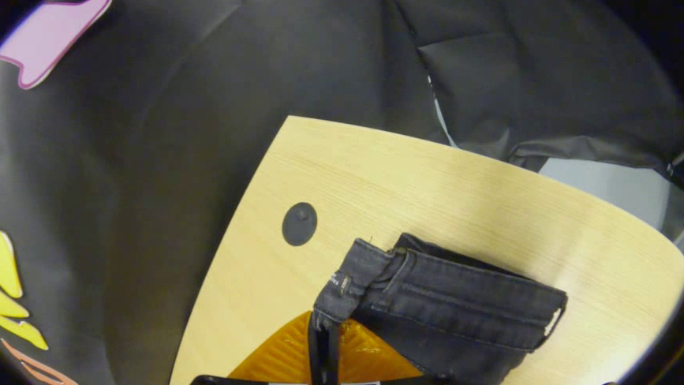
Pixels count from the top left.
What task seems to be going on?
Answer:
Folding or handling dark clothing
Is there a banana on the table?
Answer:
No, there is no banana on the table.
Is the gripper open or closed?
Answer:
Mostly closed
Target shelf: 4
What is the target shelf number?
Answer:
The target shelf number is 4.
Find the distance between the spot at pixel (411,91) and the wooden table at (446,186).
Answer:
Best guess: 454 millimetres.
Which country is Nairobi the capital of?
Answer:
Kenya
